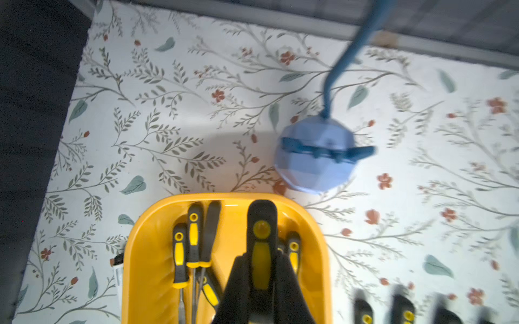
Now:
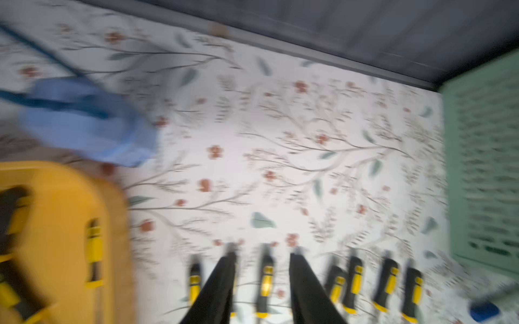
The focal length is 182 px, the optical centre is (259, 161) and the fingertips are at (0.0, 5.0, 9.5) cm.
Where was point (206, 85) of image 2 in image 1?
[376, 106]
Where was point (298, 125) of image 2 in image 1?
[491, 156]
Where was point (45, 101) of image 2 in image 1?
[317, 149]
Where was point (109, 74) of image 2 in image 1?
[282, 96]
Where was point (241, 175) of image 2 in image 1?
[413, 210]
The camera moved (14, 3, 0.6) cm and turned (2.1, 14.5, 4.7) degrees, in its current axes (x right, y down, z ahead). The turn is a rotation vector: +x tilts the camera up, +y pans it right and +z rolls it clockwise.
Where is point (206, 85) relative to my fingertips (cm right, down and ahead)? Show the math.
Same point in image 1: (376, 106)
Lens distortion: small
With the camera's turn undone = (376, 106) rotated by (-2.1, -14.5, -4.7) degrees = (314, 112)
Shift in x = 314 - 206 = 108 px
Pixels from centre = 314 - 259 = 55 px
Depth = (focal length × move right - pixels from centre × move ahead) / shift = (182 × 14 - 55 × 0.6) / 108 = (2548 - 33) / 108 = 2515 / 108 = 23.3 cm
Right of the camera ≈ -6.8 cm
Down from the camera ≈ -9.1 cm
From the fingertips = (right, down, depth) - fingertips = (-6.8, -9.1, 23.3) - (0.0, 5.0, 9.5) = (-6.8, -14.1, 13.8) cm
Between the fingers? no
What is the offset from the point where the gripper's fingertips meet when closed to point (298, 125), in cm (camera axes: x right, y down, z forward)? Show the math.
Same point in image 1: (491, 156)
Lens distortion: small
With the camera's turn undone = (491, 156) rotated by (-2.1, -14.5, -4.7) degrees = (397, 150)
Shift in x = 397 - 298 = 99 px
Pixels from centre = 397 - 259 = 138 px
Depth = (focal length × move right - pixels from centre × move ahead) / shift = (182 × 14 - 138 × 0.6) / 99 = (2548 - 82.8) / 99 = 2465.2 / 99 = 24.9 cm
Right of the camera ≈ 5.4 cm
Down from the camera ≈ -4.6 cm
From the fingertips = (right, down, depth) - fingertips = (5.4, -4.6, 24.9) - (0.0, 5.0, 9.5) = (5.4, -9.6, 15.4) cm
Between the fingers? no
